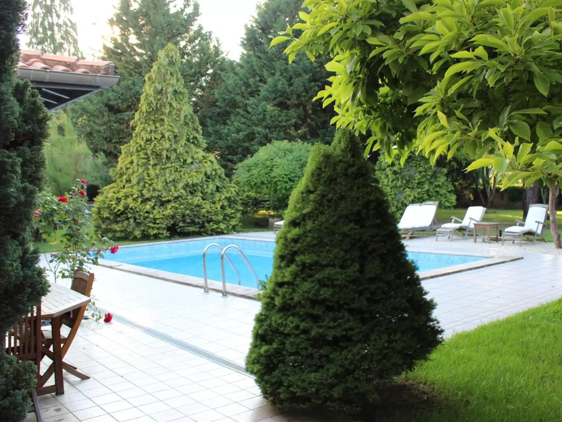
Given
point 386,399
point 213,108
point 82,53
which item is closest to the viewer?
point 386,399

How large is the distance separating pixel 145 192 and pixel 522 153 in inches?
631

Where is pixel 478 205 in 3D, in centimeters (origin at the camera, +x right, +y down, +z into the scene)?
(1017, -26, 2711)

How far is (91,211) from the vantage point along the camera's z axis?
14.7 metres

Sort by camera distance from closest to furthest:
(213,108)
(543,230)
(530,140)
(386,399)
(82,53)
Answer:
(530,140), (386,399), (543,230), (82,53), (213,108)

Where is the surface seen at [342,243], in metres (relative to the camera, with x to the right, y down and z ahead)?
(0.39, 0.21, 3.42)

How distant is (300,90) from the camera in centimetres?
2361

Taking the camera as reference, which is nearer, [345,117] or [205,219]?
[345,117]

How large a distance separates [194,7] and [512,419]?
2785 centimetres

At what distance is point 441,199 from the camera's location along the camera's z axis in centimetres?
1886

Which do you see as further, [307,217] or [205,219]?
[205,219]

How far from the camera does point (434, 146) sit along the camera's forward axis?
2.07 m

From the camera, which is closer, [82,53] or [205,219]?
[205,219]

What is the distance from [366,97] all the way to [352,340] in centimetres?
152

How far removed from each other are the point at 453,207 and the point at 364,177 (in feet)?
74.9

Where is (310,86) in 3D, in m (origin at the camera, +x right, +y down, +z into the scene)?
(1.33, -5.54, 23.78)

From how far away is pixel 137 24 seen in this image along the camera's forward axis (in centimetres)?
2697

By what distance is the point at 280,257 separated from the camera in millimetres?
3636

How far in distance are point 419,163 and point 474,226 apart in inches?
184

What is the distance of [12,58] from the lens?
8.57ft

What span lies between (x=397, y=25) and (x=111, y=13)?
27880 millimetres

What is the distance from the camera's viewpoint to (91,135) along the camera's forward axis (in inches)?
993

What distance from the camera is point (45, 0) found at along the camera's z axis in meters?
19.3
